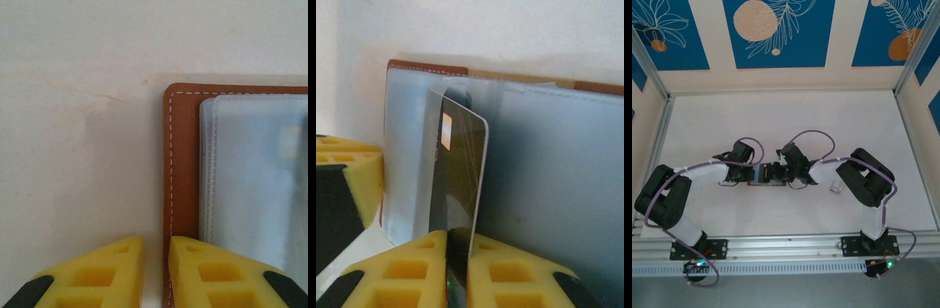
- With 0.03 metres more along my pointing direction, would I still be short of the wallet located at (427, 66)?
- Yes.
- How far does the card located at (459, 167) lie from the point of view of this shot in m?
- 0.084 metres.
- Up or down relative to the camera picture to get the arm pointing at the card located at (459, 167)?
- Up.
- How far should the hand move laterally to line up with the wallet located at (427, 66) in m?
- Left 0.015 metres.
